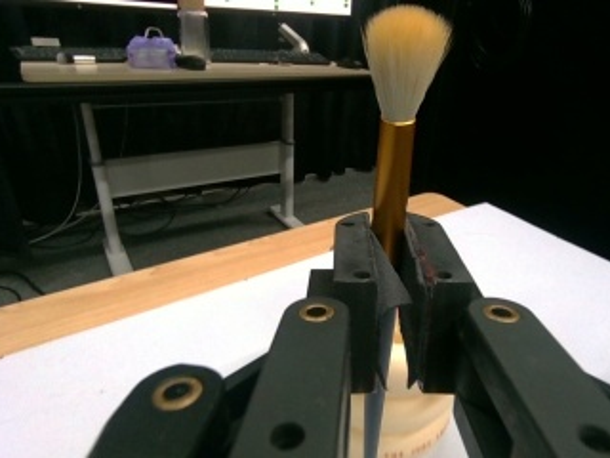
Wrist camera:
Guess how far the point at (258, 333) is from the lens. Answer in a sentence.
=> The scene depth at the point at (258, 333) is 365 mm.
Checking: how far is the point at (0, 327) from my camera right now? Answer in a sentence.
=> Looking through the camera, the point at (0, 327) is about 393 mm away.
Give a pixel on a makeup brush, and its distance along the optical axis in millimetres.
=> (399, 115), 88 mm
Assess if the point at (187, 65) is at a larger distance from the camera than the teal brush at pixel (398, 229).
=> I can't spot any teal brush.
